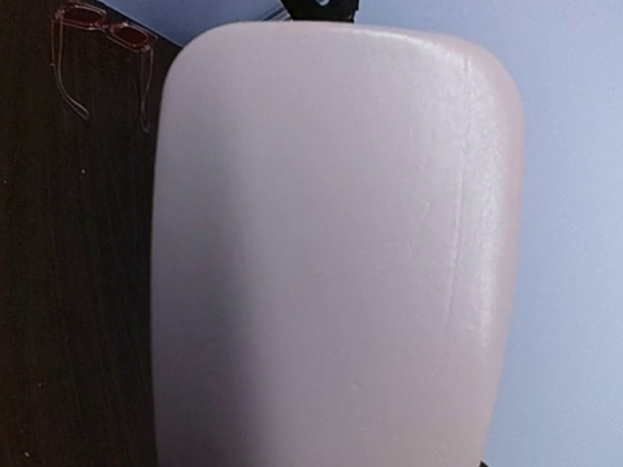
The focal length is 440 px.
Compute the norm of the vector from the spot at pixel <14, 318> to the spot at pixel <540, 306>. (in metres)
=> That's roughly 0.543 m.
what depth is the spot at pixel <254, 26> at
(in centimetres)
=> Close to 7.4 cm.
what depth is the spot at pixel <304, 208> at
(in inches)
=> Looks like 2.8 in.
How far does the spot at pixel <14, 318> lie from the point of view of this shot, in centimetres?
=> 27.9 cm.
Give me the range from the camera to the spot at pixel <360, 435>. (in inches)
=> 2.8 in.
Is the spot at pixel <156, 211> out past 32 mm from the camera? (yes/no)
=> Yes.
